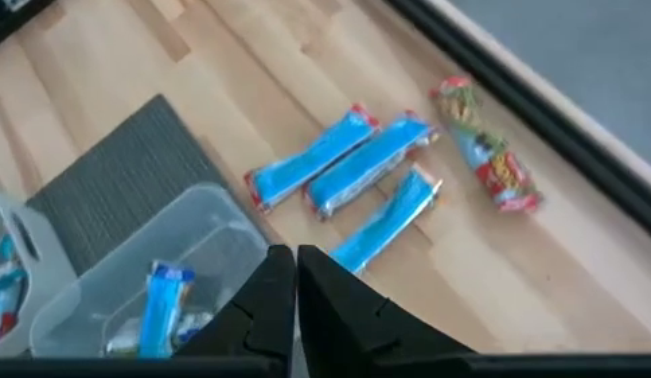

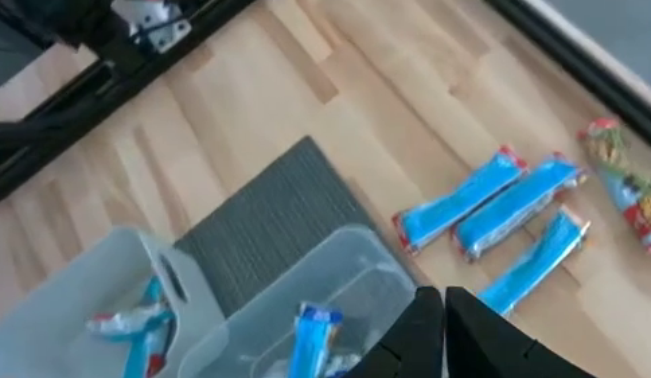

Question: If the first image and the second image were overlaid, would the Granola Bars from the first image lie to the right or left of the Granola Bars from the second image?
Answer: left

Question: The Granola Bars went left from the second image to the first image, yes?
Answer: yes

